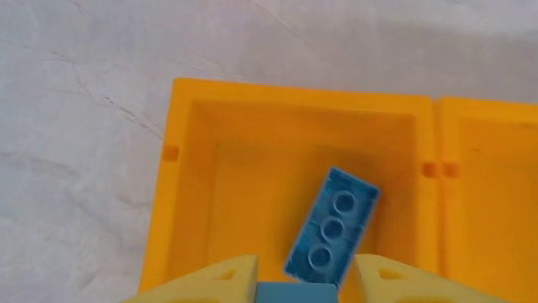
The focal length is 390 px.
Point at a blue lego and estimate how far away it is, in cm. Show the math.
Position in the image: (332, 232)
Endpoints: (307, 219), (358, 243)
Apparent span = √((358 - 307)² + (243 - 219)²) = 56 px
Actual span ≈ 3.0 cm
Distance from the camera = focal length × actual span / apparent span = 390 × 3.0 / 56 = 20.9 cm
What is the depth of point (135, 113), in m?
0.251
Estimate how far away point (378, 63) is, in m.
0.271
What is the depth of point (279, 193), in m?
0.237
